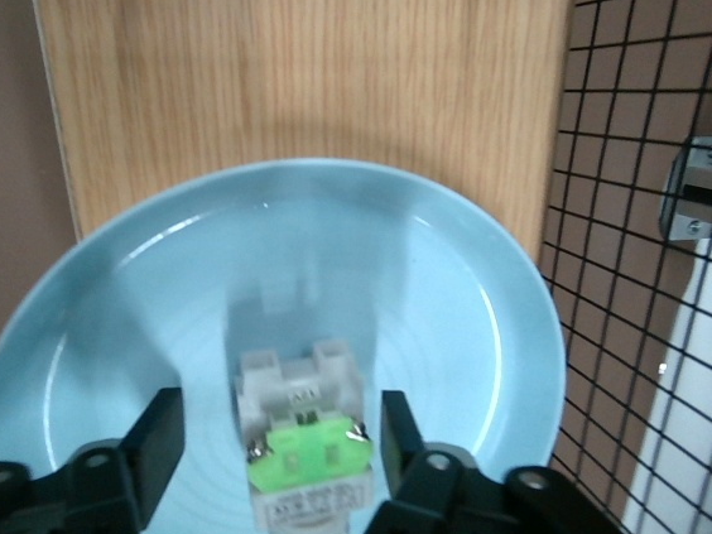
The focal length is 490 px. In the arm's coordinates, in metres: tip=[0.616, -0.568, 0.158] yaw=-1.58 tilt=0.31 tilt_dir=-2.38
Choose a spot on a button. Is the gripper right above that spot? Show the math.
Button: at (301, 442)
Where the gripper would land: (281, 429)
Gap right in the picture ≈ 0.003 m
Gap up in the picture ≈ 0.009 m (measured in the arm's xy plane; from this camera angle, the point appears below the landing spot)
Picture right, in the arm's axes = (cos(yaw), sin(yaw)) = (cos(-1.58), sin(-1.58)) = (-0.009, -1.000)
Picture up, in the arm's axes = (-sin(yaw), cos(yaw)) = (1.000, -0.009)
Move = gap right * picture right + gap up * picture up = 0.003 * (-0.009, -1.000) + 0.009 * (1.000, -0.009) = (0.009, -0.003) m
New position = tip + move = (0.616, -0.568) + (0.009, -0.003) = (0.625, -0.571) m
Length of the move = sqrt(0.009^2 + (-0.003)^2) = 0.009 m
Lined up (within 0.02 m)? 0.009 < 0.02, so yes
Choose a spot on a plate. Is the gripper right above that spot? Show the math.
Plate: at (472, 314)
Where the gripper would land: (281, 429)
Gap right in the picture ≈ 0.068 m
Gap up in the picture ≈ 0.034 m
Picture right, in the arm's axes = (cos(yaw), sin(yaw)) = (cos(-1.58), sin(-1.58)) = (-0.009, -1.000)
Picture up, in the arm's axes = (-sin(yaw), cos(yaw)) = (1.000, -0.009)
Move = gap right * picture right + gap up * picture up = 0.068 * (-0.009, -1.000) + 0.034 * (1.000, -0.009) = (0.033, -0.068) m
New position = tip + move = (0.616, -0.568) + (0.033, -0.068) = (0.649, -0.636) m
Length of the move = sqrt(0.033^2 + (-0.068)^2) = 0.076 m
Lined up (within 0.02 m)? 0.076 >= 0.02, so no
